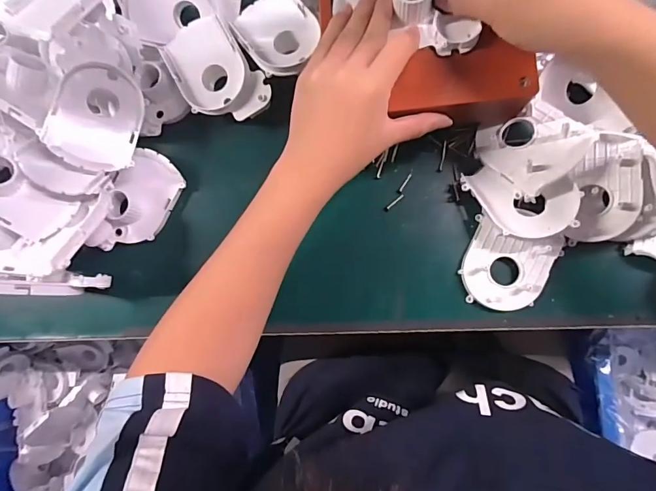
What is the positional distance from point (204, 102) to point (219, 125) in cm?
2.4

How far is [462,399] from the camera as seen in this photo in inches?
11.03

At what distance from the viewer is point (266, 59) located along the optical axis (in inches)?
13.94

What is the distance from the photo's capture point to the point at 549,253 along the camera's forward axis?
0.333 m

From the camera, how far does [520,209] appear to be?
322 mm

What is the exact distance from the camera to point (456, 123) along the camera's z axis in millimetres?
352

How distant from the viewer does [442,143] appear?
0.357m

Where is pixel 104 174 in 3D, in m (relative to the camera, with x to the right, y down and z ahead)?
(-0.191, -0.061, 0.347)

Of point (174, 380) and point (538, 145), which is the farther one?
point (538, 145)

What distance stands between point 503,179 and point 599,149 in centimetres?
7.5

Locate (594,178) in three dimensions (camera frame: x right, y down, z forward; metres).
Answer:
(0.208, -0.052, 0.316)

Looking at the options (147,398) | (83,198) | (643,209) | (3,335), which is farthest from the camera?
(3,335)

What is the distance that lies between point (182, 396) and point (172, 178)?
0.199 metres

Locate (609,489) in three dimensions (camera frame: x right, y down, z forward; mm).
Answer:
(133, 115, 192)

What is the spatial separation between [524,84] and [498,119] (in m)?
0.049

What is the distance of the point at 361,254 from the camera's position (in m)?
0.355

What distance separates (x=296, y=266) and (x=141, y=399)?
0.149 meters

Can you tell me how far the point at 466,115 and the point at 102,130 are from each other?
1.004 feet

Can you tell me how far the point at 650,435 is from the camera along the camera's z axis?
2.223 feet

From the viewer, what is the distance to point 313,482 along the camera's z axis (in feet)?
0.706

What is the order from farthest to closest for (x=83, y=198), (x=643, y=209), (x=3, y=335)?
(x=3, y=335) → (x=83, y=198) → (x=643, y=209)

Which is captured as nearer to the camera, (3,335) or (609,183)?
(609,183)

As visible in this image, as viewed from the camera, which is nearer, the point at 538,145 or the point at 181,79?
the point at 538,145
